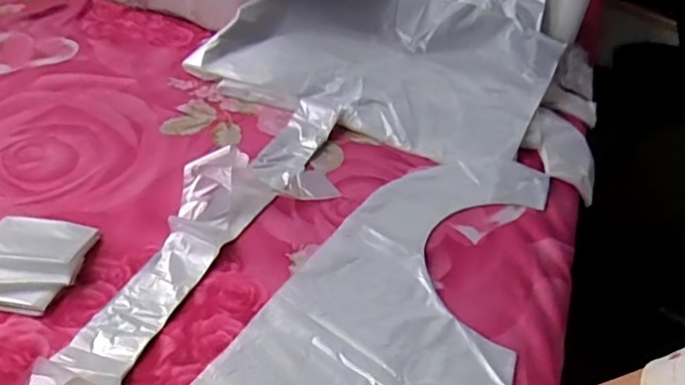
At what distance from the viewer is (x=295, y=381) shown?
391 millimetres

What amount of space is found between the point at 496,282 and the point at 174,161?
0.334 metres

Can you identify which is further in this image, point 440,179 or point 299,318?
point 440,179

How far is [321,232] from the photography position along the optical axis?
1.702ft

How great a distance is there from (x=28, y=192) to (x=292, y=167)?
0.825ft

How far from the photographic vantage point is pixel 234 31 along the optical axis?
2.383 feet

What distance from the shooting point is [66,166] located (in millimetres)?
558

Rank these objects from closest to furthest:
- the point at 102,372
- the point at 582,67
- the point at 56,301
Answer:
1. the point at 102,372
2. the point at 56,301
3. the point at 582,67

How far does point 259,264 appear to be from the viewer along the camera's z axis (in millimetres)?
480

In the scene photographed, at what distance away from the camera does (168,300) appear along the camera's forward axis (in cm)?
43.3

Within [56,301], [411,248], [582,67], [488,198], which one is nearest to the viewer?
[56,301]

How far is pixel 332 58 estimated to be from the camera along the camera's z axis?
2.365 feet

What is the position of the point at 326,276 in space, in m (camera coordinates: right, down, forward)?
(-0.014, 0.072, 0.472)

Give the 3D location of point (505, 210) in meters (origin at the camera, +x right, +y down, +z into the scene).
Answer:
(0.166, 0.019, 0.572)

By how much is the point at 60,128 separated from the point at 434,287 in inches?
16.84

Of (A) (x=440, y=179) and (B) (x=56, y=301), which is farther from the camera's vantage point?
(A) (x=440, y=179)

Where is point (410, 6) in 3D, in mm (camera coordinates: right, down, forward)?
(99, -270, 829)

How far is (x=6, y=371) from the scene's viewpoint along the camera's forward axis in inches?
14.68

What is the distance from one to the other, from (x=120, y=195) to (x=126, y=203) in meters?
0.015

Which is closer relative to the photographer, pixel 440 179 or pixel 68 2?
pixel 440 179

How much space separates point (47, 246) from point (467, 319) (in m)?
0.346

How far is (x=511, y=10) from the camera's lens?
0.809 meters

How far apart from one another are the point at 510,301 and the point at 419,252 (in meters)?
0.088
